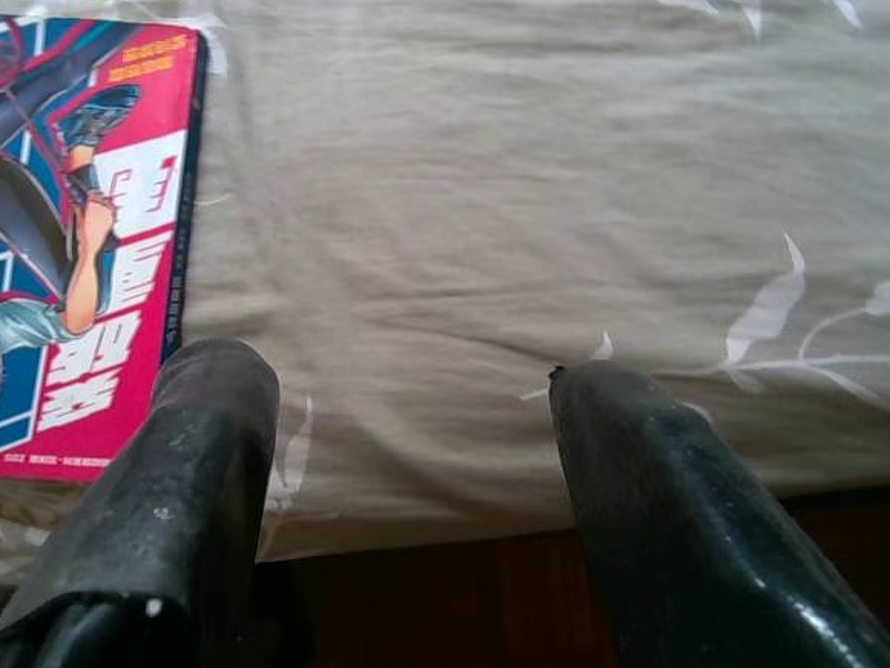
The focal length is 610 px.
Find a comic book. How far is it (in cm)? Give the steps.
Position in the image: (52, 128)
Opposite edges: (37, 476), (57, 19)
Apparent size = sqrt((57 - 37)^2 + (476 - 19)^2) = 457 px
Physical size ≈ 20.7 cm
Depth = focal length * physical size / apparent size = 610 * 20.7 / 457 = 27.6 cm
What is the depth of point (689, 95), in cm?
29.9
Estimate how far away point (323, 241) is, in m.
0.281
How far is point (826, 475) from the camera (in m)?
0.309
